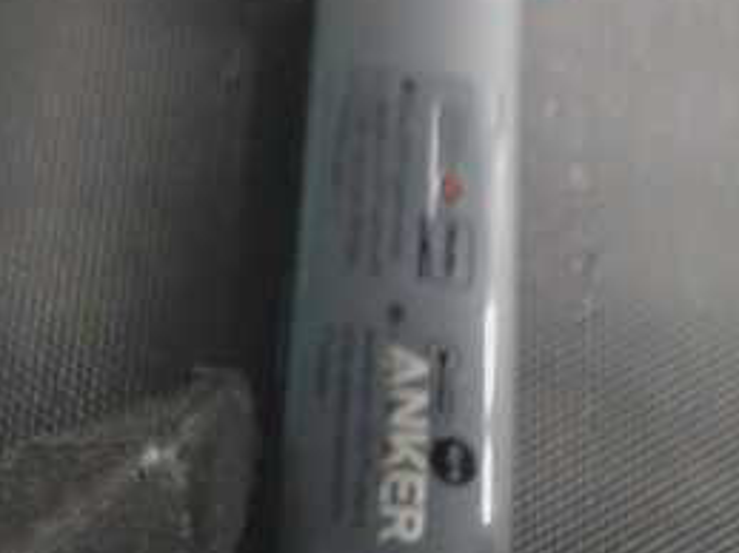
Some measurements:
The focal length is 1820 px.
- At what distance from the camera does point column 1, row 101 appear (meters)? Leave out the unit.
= 0.212
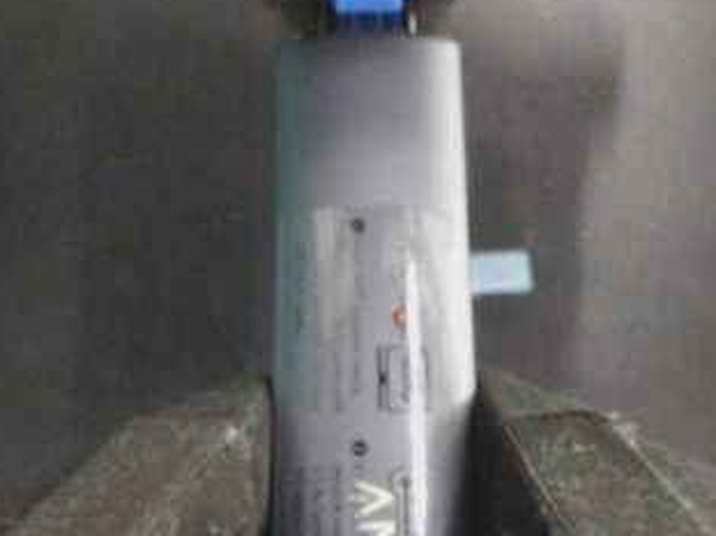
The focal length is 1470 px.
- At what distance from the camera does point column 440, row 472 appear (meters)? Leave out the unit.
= 0.147
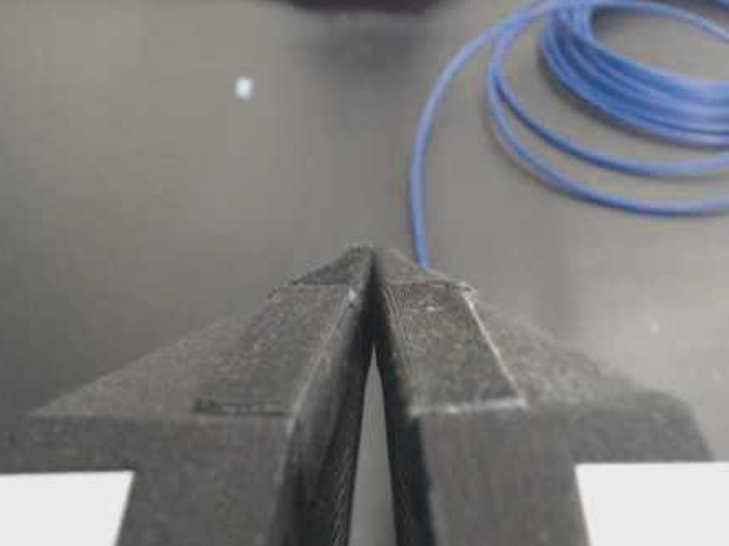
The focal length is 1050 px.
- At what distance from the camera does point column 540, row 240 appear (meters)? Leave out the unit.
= 0.507
